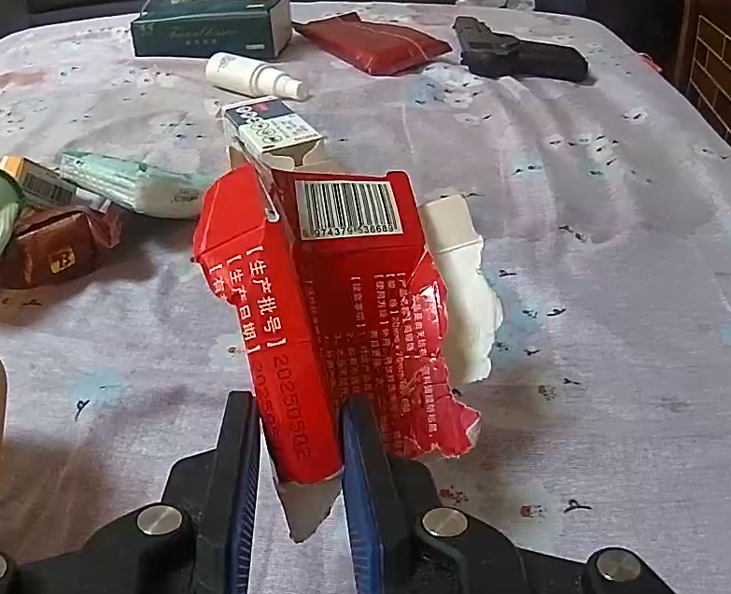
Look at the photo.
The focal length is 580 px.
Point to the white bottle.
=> column 250, row 75
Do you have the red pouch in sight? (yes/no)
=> yes
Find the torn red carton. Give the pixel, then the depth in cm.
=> column 349, row 289, 13.1 cm
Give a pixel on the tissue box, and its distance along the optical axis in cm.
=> column 208, row 18, 46.8 cm
